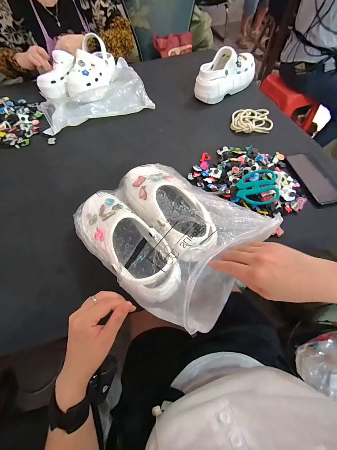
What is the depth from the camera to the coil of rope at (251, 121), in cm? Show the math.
Edge pixels: (230, 123), (273, 124)
Physical size across the view ≈ 13.7 cm
Size in the image = √((273 − 230)² + (124 − 123)²) = 43 px
Focal length ≈ 200 px
Depth = focal length × physical size / size in the image = 200 × 13.7 / 43 = 63.7 cm
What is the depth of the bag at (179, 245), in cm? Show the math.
Edge pixels: (77, 207), (225, 304)
Physical size across the view ≈ 33.2 cm
Size in the image = √((225 − 77)² + (304 − 207)²) = 177 px
Depth = focal length × physical size / size in the image = 200 × 33.2 / 177 = 37.5 cm
